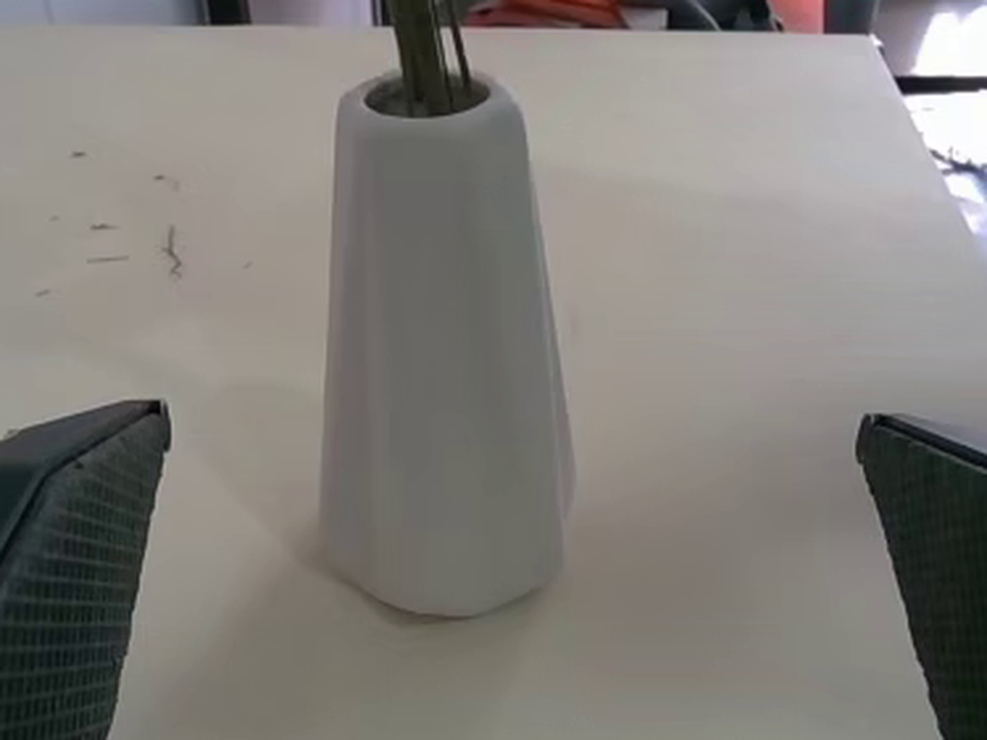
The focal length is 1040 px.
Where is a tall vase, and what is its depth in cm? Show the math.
Location: (448, 443)
Edges: (330, 347), (556, 347)
Size in pixels = 556 − 330 = 226 px
True size ≈ 5.7 cm
Depth = focal length × true size ÷ size in pixels = 1040 × 5.7 ÷ 226 = 26.2 cm
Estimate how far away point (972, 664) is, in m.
0.08
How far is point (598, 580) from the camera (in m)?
0.29
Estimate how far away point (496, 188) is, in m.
0.24
